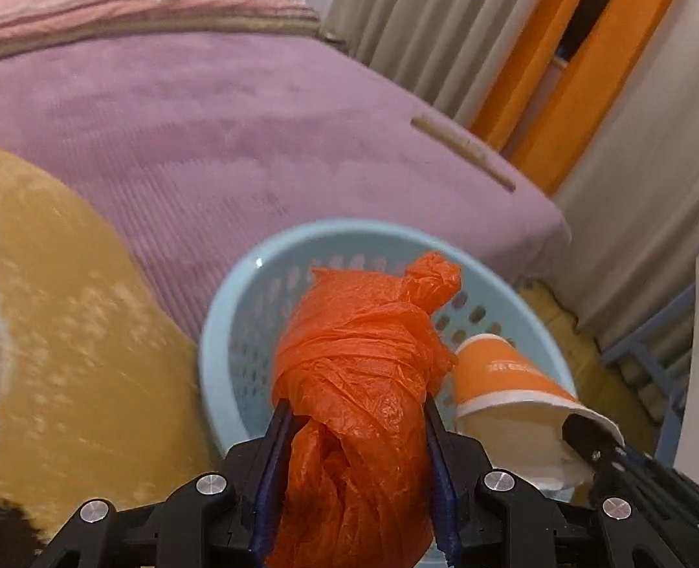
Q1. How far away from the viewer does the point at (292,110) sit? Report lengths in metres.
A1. 0.867

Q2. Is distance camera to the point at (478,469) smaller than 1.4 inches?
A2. No

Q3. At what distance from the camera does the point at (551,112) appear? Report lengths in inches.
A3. 55.2

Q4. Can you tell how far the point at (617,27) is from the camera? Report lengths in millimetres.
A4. 1063

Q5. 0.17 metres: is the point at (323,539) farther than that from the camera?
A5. No

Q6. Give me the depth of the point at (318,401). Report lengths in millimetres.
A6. 102

